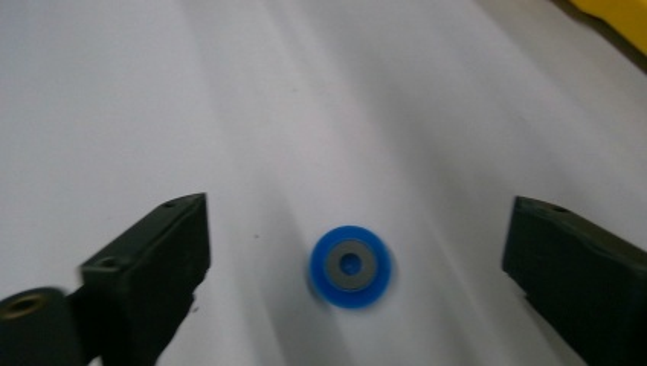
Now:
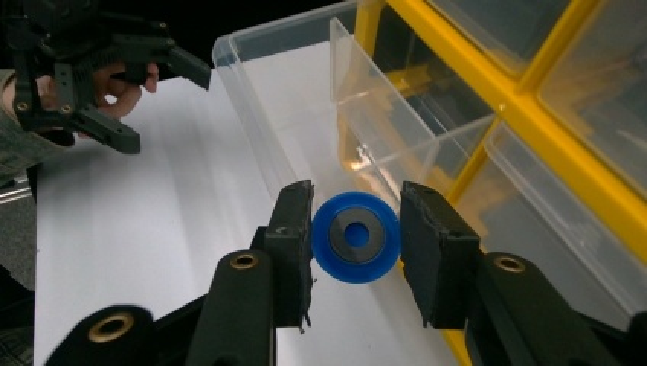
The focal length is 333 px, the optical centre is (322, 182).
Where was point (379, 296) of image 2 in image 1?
[531, 48]
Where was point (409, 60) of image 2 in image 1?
out of view
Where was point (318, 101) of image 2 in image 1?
out of view
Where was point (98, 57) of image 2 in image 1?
out of view
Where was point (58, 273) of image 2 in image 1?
out of view
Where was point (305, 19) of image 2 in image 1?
out of view
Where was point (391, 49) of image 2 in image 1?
out of view
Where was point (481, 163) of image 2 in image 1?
out of view
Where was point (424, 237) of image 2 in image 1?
on the gripper
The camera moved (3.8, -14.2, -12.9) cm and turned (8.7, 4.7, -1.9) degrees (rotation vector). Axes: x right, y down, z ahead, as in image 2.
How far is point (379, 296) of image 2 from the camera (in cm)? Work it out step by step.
In image 1: (531, 48)
Lens distortion: small
With the camera's turn undone = (531, 48) rotated by (-8.7, -4.7, 1.9) degrees = (490, 114)
Shift in y = 114 - 296 = -182 px
Pixels from centre = 114 - 182 = -68 px
Depth = (focal length · move down - pixels from centre · move ahead) / shift = (333 · (-14.2) - (-68) · (-12.9)) / (-182) = (-4728.6 - 877.2) / (-182) = -5605.8 / (-182) = 30.8 cm
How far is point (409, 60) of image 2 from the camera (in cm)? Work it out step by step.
In image 1: out of view, so can't triangulate
Depth ≈ 26.0 cm
